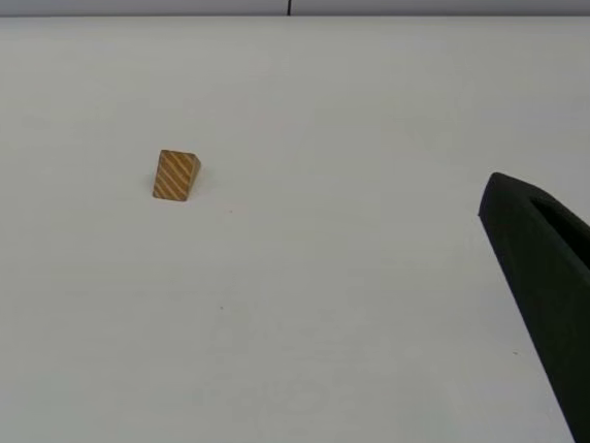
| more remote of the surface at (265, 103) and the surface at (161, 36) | The surface at (161, 36). |
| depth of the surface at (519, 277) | 5 inches. |
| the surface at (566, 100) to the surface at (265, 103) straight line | 10 inches. |
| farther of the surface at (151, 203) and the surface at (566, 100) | The surface at (566, 100). |
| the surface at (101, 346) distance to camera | 14 inches. |
